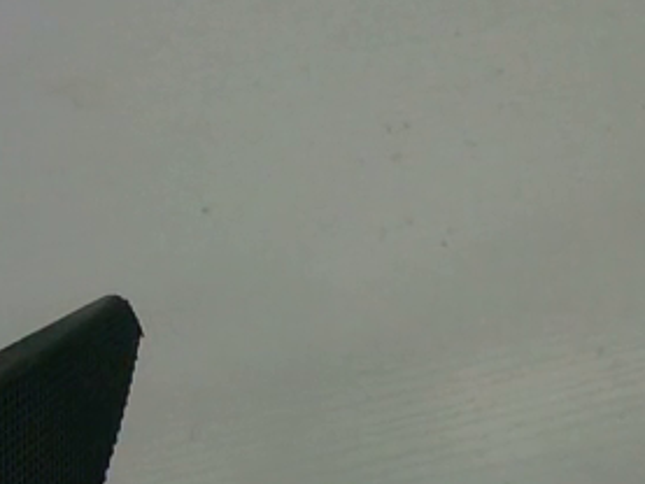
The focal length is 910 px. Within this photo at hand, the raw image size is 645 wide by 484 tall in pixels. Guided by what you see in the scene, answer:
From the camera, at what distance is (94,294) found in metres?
0.386

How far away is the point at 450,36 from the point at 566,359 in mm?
162

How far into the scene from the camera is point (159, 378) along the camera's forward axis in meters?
0.371

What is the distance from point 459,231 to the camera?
386 millimetres

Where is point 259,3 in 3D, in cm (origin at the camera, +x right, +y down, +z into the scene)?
(-2.9, -11.3, 43.5)

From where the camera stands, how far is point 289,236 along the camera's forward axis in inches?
15.35

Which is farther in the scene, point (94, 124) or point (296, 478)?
point (94, 124)

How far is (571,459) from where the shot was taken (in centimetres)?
34.7

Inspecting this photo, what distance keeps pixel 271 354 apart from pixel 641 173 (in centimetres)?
17.9

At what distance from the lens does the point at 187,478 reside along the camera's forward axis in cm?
35.6

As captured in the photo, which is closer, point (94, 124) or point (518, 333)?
point (518, 333)

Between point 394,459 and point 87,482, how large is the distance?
23.0 centimetres

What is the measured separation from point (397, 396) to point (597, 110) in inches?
6.31

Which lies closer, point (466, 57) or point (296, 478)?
point (296, 478)

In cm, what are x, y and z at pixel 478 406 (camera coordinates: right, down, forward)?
(6.2, 6.5, 35.8)

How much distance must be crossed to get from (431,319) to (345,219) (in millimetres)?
57

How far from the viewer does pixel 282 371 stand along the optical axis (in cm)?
36.9

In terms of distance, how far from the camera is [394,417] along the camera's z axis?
1.177ft

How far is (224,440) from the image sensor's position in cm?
36.0

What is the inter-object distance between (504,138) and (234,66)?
12.8 centimetres

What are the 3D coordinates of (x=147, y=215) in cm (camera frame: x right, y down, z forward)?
(-7.2, -1.2, 39.7)
